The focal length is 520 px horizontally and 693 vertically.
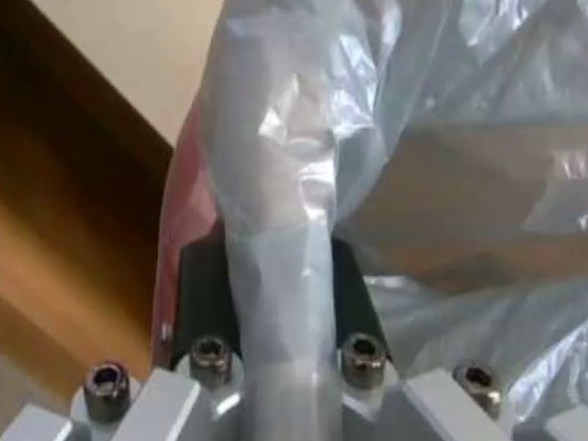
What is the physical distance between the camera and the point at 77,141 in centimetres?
62.4

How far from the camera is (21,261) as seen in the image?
475 millimetres

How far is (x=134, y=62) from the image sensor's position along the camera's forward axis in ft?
1.135

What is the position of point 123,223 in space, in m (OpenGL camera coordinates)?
(-0.214, -0.003, -0.627)

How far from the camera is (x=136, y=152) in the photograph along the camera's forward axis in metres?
0.711

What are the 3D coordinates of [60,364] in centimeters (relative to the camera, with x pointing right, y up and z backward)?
(-23.3, -10.8, -48.8)

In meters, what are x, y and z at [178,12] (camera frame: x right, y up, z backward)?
(-0.076, 0.102, -0.332)

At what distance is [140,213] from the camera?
66.3 cm

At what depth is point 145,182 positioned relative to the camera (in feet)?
2.302

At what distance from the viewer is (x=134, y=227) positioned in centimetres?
64.0

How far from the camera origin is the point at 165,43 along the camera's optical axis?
1.119 ft

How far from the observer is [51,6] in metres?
0.323
